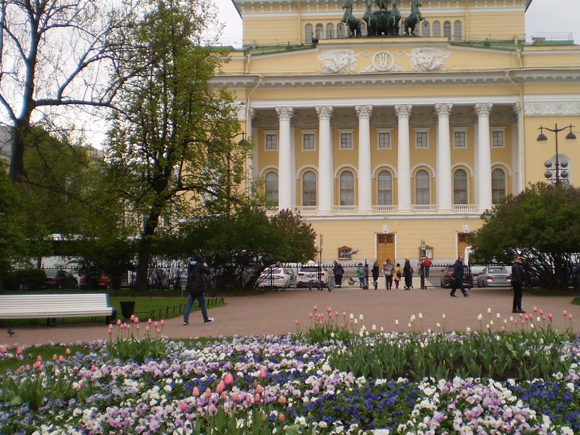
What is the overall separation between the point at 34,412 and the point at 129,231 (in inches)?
890

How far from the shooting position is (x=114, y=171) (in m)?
28.6

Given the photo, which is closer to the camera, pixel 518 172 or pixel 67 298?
pixel 67 298

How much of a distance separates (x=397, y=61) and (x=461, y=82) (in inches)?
199

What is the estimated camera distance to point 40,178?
26.3 meters

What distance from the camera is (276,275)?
34.3m

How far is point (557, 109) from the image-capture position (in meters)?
49.1

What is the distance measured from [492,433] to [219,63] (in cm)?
2877

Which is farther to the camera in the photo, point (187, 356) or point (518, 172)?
point (518, 172)

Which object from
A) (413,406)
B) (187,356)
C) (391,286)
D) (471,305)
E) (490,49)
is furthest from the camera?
(490,49)

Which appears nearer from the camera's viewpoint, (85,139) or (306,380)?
(306,380)

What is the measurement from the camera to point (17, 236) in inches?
689

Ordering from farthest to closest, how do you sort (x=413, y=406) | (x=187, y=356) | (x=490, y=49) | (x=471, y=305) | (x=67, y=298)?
1. (x=490, y=49)
2. (x=471, y=305)
3. (x=67, y=298)
4. (x=187, y=356)
5. (x=413, y=406)

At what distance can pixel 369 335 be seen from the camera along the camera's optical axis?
11.1 metres

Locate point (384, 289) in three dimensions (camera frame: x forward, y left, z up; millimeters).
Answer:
(33261, -4632, -3531)

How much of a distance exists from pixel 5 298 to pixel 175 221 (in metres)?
15.1

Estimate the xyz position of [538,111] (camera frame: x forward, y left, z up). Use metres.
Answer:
(49.16, -18.41, 7.87)

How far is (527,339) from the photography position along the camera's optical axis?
9.47 m

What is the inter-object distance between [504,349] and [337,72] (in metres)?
44.3

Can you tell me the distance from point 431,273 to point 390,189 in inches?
558

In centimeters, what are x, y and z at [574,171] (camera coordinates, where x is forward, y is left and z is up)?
(4878, -2094, 342)

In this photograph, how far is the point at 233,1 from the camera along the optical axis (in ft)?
196

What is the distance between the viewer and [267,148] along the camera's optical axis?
181ft
